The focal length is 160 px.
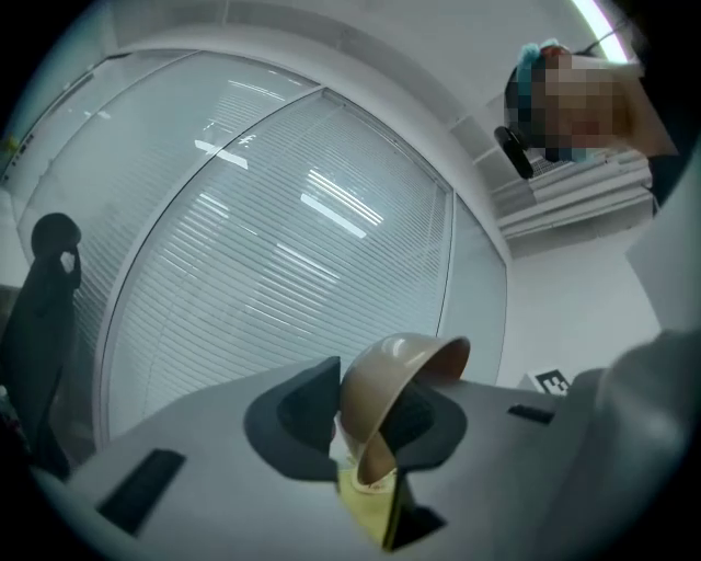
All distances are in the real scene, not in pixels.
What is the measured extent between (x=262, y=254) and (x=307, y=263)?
13.0 centimetres

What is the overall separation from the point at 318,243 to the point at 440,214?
2.604 ft

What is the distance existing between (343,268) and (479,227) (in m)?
1.302

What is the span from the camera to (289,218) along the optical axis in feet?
1.543

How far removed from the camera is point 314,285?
48.0 centimetres

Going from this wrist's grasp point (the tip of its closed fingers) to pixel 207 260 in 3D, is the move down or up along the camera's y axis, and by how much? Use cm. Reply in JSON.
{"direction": "up", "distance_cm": 10.3}

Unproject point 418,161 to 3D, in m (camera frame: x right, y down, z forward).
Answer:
(0.433, -0.756, 0.885)

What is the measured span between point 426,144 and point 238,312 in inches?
58.84

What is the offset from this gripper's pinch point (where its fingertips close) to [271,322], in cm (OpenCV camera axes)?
(-22.3, 6.4, 30.0)

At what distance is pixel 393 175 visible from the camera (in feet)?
2.419

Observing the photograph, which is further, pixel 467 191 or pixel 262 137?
pixel 467 191

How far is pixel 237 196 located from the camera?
15.77 inches

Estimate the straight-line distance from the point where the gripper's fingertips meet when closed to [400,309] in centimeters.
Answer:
54.2

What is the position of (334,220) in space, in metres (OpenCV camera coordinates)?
(-0.057, -0.199, 0.542)

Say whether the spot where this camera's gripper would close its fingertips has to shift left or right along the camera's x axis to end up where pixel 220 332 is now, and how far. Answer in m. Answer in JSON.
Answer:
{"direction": "left", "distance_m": 0.341}

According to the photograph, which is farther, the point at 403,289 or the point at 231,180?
the point at 403,289

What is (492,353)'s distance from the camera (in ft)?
3.297

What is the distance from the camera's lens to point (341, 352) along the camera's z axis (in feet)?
1.594

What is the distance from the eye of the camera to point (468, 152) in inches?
56.19

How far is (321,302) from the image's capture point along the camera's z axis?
48.1cm

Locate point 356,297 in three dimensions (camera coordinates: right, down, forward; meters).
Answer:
(0.017, 0.061, 0.538)

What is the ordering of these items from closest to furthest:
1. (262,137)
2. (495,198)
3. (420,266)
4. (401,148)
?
(262,137) → (420,266) → (401,148) → (495,198)

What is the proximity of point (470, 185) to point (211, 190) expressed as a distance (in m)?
1.819

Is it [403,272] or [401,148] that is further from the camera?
[401,148]

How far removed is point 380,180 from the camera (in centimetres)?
68.5

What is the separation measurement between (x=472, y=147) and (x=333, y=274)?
2.273 m

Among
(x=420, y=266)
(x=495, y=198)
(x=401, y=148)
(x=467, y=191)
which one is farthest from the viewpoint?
(x=495, y=198)
